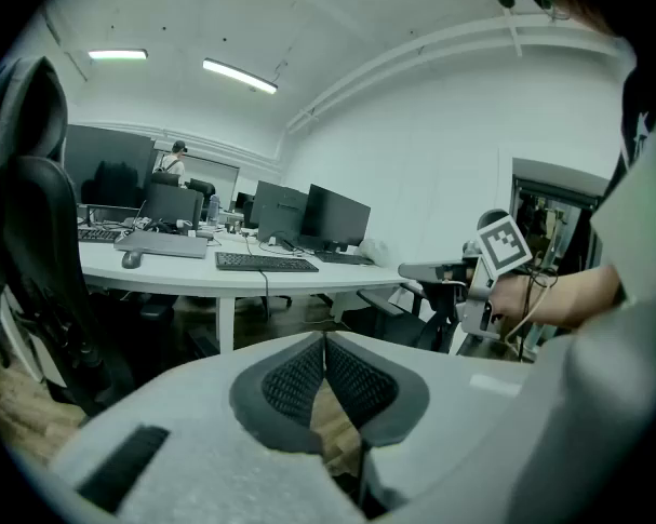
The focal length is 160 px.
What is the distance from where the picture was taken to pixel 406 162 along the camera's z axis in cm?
134.9

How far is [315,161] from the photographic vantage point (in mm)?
2600

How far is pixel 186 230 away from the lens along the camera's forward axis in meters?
0.695

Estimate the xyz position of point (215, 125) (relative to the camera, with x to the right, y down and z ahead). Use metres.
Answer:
(-2.188, -2.639, 2.175)

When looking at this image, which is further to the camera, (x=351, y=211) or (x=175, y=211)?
(x=351, y=211)

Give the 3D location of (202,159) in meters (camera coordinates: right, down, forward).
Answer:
(-2.677, -2.172, 2.568)

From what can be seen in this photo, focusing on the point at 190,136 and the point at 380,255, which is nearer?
the point at 380,255

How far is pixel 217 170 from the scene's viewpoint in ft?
9.474

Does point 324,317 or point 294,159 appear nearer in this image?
point 324,317

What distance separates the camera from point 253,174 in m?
3.382

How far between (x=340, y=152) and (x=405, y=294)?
2104 millimetres

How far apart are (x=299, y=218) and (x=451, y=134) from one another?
1544 mm

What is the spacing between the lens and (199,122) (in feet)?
6.462

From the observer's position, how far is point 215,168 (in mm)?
2835

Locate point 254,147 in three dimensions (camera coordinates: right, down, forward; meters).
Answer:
(-1.552, -2.419, 2.808)

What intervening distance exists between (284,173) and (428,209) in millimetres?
3420

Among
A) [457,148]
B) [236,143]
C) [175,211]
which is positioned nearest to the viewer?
[175,211]

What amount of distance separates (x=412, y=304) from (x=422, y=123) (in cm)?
175.9

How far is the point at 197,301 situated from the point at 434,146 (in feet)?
9.046

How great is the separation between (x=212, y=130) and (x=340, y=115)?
2.489 m

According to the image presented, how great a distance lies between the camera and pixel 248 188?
11.355 feet

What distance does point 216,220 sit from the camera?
1199mm

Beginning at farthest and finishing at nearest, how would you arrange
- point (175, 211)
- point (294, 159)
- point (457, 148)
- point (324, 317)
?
point (294, 159) > point (324, 317) > point (457, 148) > point (175, 211)
